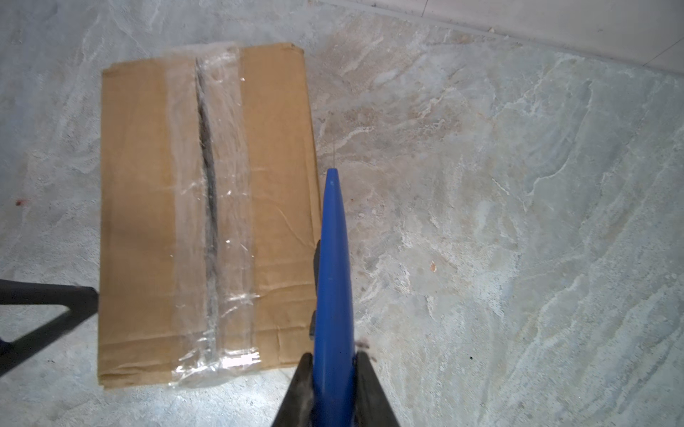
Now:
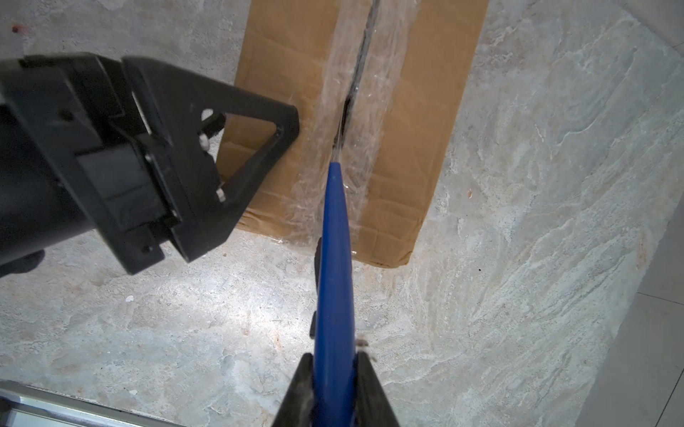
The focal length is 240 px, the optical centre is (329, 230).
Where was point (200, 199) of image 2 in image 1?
moved
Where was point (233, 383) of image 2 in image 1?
out of view
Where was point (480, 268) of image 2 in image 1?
[471, 356]
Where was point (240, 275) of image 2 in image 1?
[189, 395]
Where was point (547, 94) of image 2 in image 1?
[496, 146]
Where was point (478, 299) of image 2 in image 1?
[479, 399]
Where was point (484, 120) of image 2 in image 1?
[430, 187]
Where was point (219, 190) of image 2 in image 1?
moved
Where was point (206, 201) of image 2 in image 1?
moved
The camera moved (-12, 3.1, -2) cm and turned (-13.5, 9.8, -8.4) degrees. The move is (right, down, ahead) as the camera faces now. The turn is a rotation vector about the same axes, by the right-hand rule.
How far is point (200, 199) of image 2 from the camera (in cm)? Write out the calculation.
In image 1: it moved, so can't triangulate
Depth by eye ≈ 9.5 cm
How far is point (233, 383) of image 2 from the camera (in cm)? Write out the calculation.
In image 1: out of view, so can't triangulate
Depth by eye ≈ 31.0 cm
